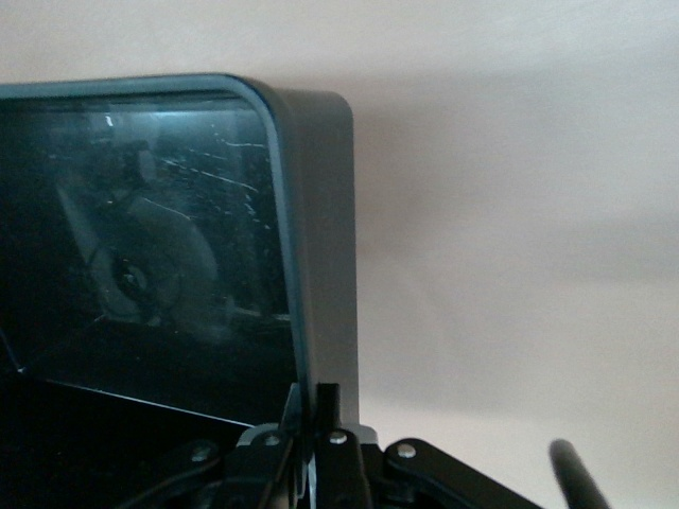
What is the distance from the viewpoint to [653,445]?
308 millimetres

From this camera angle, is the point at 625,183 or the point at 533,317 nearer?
the point at 625,183

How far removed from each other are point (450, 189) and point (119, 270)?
21.5 cm

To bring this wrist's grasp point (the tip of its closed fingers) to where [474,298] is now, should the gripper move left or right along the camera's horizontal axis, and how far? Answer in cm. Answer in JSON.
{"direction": "right", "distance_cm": 10.7}

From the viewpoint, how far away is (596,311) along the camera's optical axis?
0.914ft

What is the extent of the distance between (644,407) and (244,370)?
28.9cm

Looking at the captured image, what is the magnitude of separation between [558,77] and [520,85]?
0.066ft

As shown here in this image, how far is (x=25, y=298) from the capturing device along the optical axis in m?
0.274

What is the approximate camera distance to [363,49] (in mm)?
248

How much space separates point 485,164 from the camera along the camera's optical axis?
0.847 ft

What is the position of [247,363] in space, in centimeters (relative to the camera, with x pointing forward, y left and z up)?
(25.8, 6.0, -6.7)

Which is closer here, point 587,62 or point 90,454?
point 587,62

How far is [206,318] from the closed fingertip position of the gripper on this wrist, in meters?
0.116

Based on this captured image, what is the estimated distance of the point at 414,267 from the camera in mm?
298

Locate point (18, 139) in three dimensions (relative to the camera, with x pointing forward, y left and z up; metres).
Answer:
(0.220, 0.175, 0.063)

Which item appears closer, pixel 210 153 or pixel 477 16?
pixel 210 153

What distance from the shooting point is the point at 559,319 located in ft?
0.942

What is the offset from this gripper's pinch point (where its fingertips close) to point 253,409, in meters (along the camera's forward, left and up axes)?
(0.106, 0.048, -0.042)

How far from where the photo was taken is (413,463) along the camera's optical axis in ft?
0.341

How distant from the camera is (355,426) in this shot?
0.463 ft

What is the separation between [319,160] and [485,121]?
0.510 feet

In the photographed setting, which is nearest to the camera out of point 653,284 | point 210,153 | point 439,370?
point 210,153

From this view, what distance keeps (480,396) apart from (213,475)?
0.270 metres

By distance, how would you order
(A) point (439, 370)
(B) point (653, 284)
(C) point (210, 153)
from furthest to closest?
(A) point (439, 370)
(B) point (653, 284)
(C) point (210, 153)

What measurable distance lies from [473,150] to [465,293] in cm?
10.2

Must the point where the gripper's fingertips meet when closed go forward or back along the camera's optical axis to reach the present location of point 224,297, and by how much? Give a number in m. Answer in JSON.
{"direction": "forward", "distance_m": 0.079}

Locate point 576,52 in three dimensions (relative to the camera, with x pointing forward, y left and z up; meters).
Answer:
(0.223, -0.129, 0.112)
